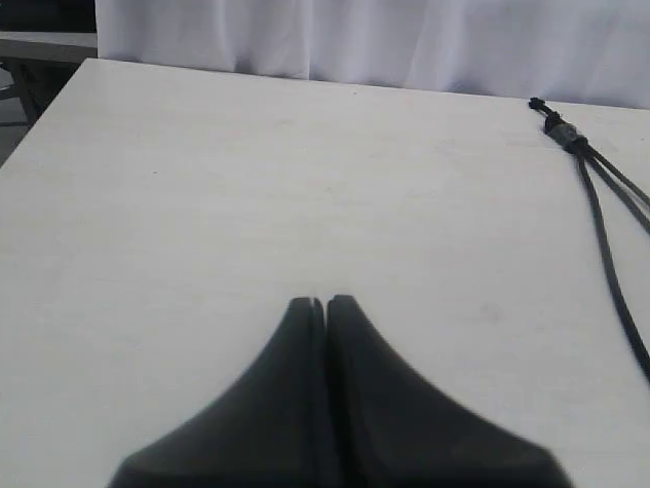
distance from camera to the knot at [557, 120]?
The knot at [557, 120] sits about 61.3 cm away.

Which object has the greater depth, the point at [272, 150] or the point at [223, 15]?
The point at [223, 15].

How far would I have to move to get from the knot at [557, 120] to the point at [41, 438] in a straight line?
Close to 60.3 cm.

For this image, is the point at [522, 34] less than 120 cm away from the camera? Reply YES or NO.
YES.

